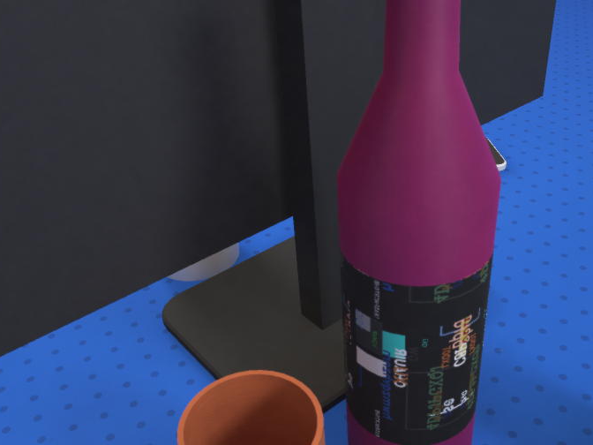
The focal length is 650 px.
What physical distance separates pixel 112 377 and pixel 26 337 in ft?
0.400

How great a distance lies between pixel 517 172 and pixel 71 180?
486mm

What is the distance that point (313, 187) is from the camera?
1.362 ft

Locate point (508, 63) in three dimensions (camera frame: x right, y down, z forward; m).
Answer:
(0.177, -0.133, 0.543)

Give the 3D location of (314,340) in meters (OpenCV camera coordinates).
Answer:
(0.013, 0.085, 0.472)

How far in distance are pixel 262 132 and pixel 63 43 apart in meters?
0.135

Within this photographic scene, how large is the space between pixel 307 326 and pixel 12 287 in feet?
0.713

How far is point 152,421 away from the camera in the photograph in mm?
432

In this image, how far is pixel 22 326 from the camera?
35.3cm

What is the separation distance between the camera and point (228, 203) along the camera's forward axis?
41.1cm

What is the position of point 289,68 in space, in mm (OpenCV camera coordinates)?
(-4, -91, 385)

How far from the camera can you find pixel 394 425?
0.348 metres

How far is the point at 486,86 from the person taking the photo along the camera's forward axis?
0.536 metres

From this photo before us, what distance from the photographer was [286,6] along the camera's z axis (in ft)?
1.196

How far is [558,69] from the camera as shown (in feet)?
3.001

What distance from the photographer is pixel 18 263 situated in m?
0.338
